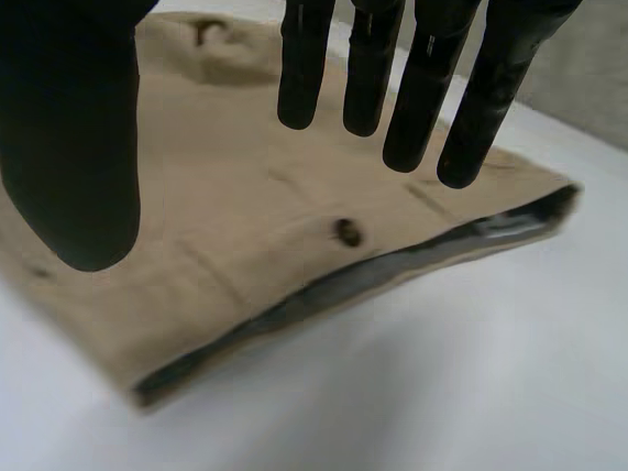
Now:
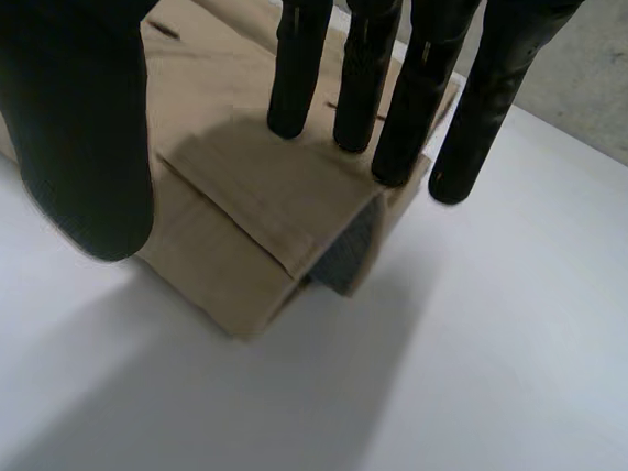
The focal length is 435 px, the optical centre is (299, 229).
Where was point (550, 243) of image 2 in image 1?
out of view
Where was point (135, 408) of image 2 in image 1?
out of view
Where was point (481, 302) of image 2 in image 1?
out of view
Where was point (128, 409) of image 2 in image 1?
out of view
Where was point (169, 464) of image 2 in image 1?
out of view
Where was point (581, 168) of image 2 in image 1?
out of view
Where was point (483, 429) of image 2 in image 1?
out of view
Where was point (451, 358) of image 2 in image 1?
out of view
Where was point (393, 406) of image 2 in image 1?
out of view
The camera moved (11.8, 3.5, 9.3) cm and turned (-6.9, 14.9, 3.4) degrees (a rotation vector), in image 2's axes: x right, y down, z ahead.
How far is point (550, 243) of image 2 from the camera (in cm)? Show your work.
In image 1: out of view, so can't triangulate
Depth: about 28.4 cm
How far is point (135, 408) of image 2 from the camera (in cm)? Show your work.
In image 1: out of view, so can't triangulate
Depth: about 11.3 cm
